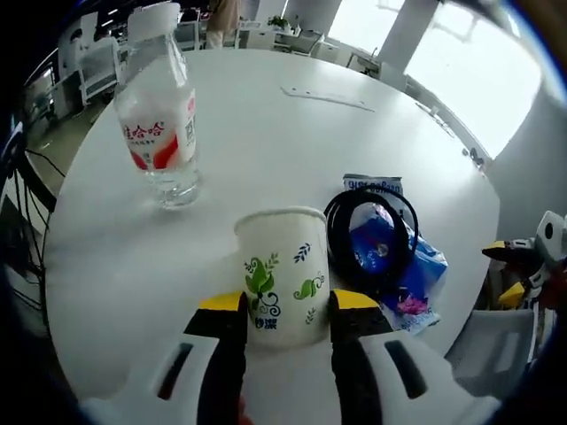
How far apart, point to point, are the point at (265, 214) and the white paper cup at (283, 274)?
1) 0.02 m
2) 0.03 m
Answer: 2) 0.03 m
Range to the white paper cup at (283, 274)?
1) 0.09 m
2) 0.13 m
Answer: 1) 0.09 m
closer one? the point at (433, 286) / the point at (269, 336)
1) the point at (433, 286)
2) the point at (269, 336)
Answer: 2) the point at (269, 336)
Which one is more in the foreground, the point at (376, 252) or the point at (381, 297)?
1) the point at (376, 252)
2) the point at (381, 297)
Answer: 2) the point at (381, 297)
Distance of the point at (335, 130) from camera < 0.6 m?
1) No
2) Yes
Answer: 2) Yes
Please estimate how far the point at (269, 336) lies from the point at (433, 286).
1) 0.18 m
2) 0.34 m
Answer: 1) 0.18 m
For the point at (265, 214) and the point at (399, 81), whose distance to the camera is larger?
1) the point at (265, 214)
2) the point at (399, 81)
Answer: 2) the point at (399, 81)
